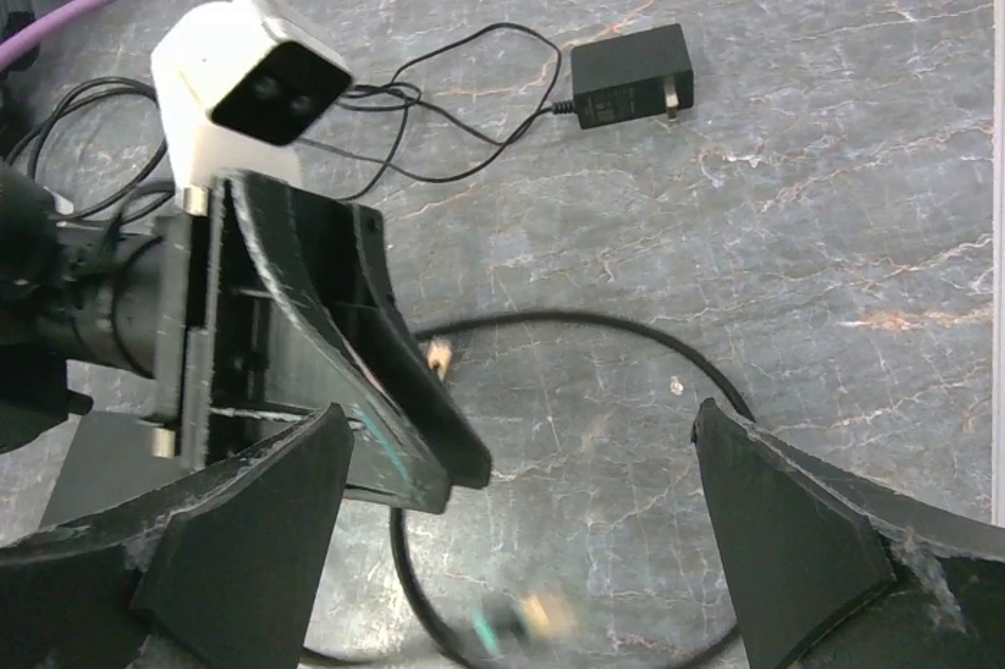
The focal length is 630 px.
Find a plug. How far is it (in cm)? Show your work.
Position in the image: (635, 65)
Opposite edges: (574, 91), (692, 68)
Size in pixels = sqrt((692 - 574)^2 + (91 - 68)^2) = 120 px
Actual size: about 7.1 cm
Distance = focal length * actual size / size in pixels = 630 * 7.1 / 120 = 37.3 cm
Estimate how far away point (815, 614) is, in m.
0.088
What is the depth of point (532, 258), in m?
0.388
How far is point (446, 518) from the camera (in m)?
0.343
